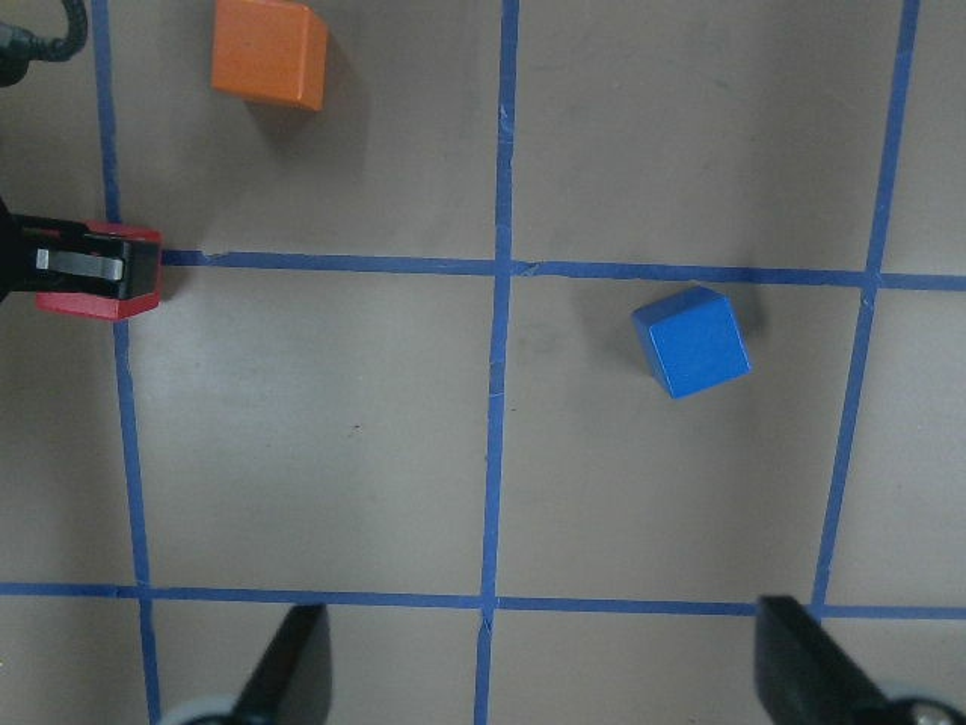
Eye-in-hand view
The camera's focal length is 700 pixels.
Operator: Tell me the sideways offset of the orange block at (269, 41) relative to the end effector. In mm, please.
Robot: Looks like 127 mm left.
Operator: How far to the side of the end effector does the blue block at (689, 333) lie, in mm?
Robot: 105 mm right, approximately.
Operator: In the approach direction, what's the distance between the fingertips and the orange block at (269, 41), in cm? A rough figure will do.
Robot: Around 23 cm to go.
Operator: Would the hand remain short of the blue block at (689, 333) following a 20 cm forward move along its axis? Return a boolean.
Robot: true
